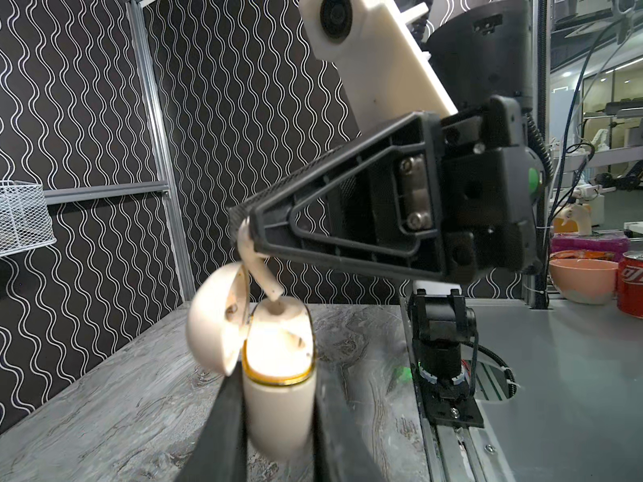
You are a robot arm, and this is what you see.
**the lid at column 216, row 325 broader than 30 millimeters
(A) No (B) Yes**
A

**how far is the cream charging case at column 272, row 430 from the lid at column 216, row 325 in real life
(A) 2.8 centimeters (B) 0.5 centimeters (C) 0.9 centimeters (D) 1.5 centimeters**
A

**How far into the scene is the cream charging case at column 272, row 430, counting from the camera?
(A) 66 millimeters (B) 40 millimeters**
A

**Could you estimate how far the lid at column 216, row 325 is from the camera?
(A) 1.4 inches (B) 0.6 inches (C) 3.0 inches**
C

